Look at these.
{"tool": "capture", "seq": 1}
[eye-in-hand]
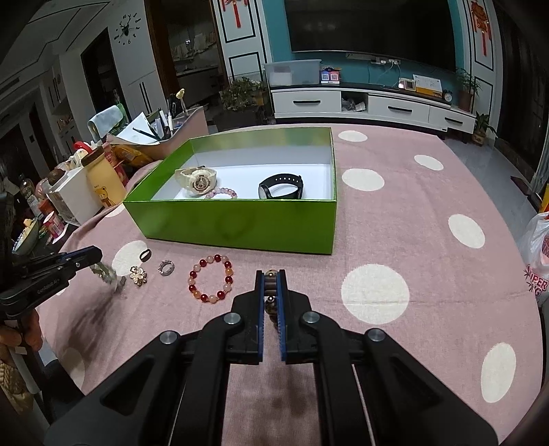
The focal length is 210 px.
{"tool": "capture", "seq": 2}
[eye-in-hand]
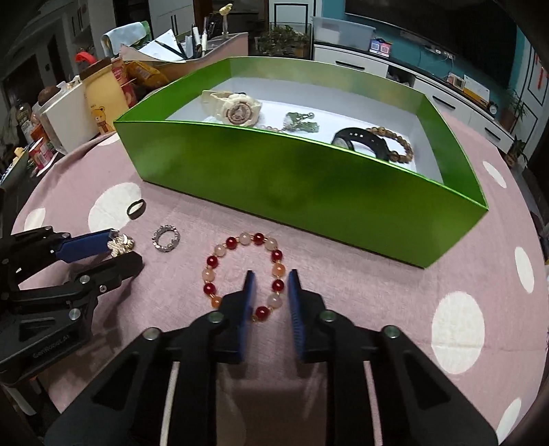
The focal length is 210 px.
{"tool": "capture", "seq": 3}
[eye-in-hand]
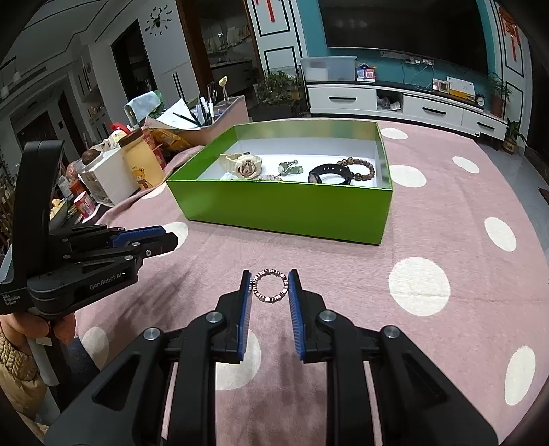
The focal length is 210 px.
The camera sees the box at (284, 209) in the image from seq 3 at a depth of 0.22 m.
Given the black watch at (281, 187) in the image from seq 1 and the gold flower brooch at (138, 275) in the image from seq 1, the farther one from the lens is the black watch.
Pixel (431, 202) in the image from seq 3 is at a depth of 0.24 m.
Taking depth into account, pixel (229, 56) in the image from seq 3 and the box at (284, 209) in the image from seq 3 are 4.41 m apart.
